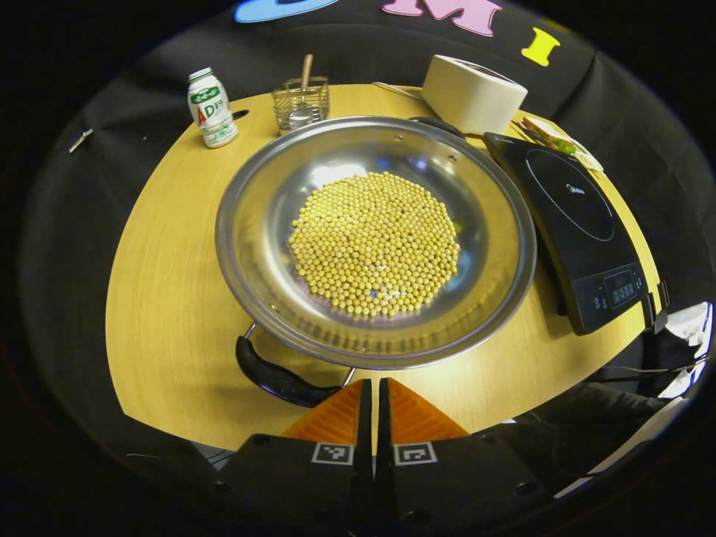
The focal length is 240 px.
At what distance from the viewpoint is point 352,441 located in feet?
0.23

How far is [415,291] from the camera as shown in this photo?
0.719 feet

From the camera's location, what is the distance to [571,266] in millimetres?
189

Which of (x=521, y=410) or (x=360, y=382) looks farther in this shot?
(x=521, y=410)

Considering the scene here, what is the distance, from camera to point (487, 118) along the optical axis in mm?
298

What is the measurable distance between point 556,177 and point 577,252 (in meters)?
0.15

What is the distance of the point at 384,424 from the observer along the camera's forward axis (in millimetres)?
87

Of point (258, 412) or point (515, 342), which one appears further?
point (515, 342)

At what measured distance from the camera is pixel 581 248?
196 mm

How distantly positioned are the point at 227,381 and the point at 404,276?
21.4 cm

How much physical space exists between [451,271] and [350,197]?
0.463ft

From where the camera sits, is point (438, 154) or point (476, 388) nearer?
point (476, 388)

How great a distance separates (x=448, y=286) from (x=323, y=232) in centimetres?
13.8

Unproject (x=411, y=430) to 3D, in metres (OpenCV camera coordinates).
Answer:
(0.021, 0.078, 0.079)

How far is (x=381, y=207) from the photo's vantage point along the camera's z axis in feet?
0.84

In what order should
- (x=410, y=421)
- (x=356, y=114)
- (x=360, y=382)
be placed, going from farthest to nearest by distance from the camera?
(x=356, y=114), (x=360, y=382), (x=410, y=421)

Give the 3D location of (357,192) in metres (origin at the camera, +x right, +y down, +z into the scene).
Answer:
(-0.002, -0.099, 0.263)

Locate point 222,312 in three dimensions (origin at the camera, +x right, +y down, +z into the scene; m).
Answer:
(-0.141, 0.050, 0.218)

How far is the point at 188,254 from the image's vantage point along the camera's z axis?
0.24 m

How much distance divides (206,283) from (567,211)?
17.89 inches

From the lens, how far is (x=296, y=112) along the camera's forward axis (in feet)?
0.95

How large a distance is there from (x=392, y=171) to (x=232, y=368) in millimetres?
305

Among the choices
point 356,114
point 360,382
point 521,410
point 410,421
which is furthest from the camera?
point 356,114
